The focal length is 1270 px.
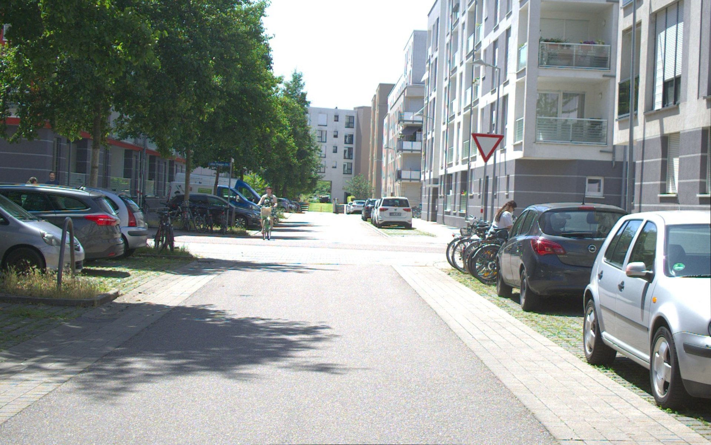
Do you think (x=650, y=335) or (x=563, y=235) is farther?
(x=563, y=235)

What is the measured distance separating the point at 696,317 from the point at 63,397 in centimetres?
456

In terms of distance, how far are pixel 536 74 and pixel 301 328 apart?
34586 millimetres

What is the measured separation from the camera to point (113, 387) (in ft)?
31.9

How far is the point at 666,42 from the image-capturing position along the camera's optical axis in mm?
29157

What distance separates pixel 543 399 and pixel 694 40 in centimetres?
1876

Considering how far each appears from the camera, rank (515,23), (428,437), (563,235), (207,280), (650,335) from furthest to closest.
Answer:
1. (515,23)
2. (207,280)
3. (563,235)
4. (650,335)
5. (428,437)

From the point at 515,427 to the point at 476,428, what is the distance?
0.26 meters

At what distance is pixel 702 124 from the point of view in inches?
1007

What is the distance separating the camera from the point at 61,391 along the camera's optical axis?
31.3 ft

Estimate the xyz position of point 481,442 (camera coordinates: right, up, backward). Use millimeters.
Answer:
(788, -1372, -7802)

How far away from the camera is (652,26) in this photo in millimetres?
31678

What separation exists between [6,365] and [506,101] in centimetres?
4824

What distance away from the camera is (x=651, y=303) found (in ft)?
32.4

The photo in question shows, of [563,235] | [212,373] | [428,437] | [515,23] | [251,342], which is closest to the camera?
[428,437]

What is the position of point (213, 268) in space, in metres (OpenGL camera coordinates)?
(-2.77, -0.99, -25.22)

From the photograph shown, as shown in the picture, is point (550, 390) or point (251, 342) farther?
point (251, 342)

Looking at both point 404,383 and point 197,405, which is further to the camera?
point 404,383

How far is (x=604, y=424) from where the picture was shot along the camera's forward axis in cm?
858

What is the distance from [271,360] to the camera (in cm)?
1149

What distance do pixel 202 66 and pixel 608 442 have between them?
2265 cm

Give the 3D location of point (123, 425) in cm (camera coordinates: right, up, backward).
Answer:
(-148, -133, -820)

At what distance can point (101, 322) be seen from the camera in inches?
588
